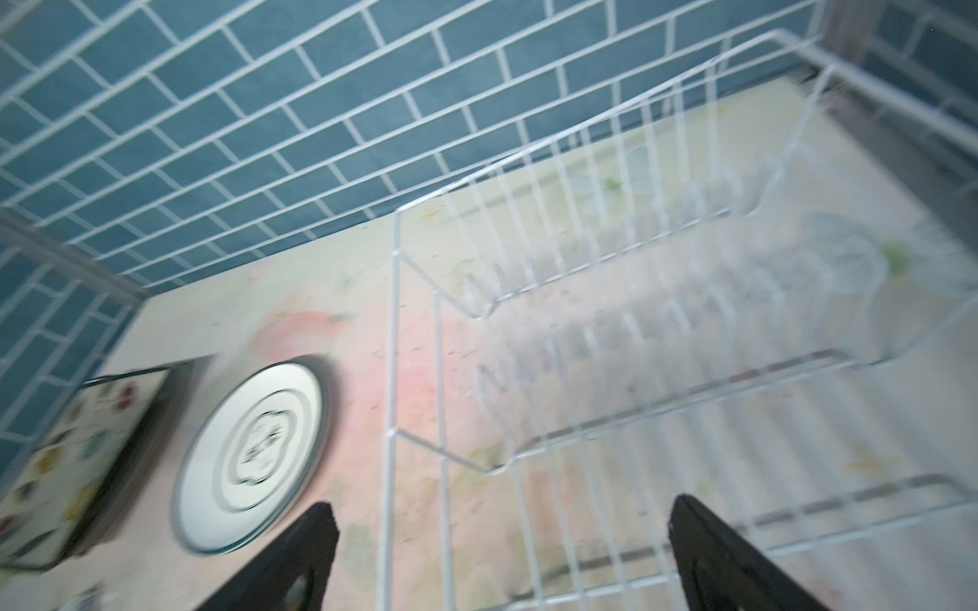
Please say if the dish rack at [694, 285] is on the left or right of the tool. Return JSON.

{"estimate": "right"}

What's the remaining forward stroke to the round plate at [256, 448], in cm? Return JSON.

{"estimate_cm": 22.7}

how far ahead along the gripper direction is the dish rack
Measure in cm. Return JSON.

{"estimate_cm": 22.2}

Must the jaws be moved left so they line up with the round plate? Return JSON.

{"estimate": true}

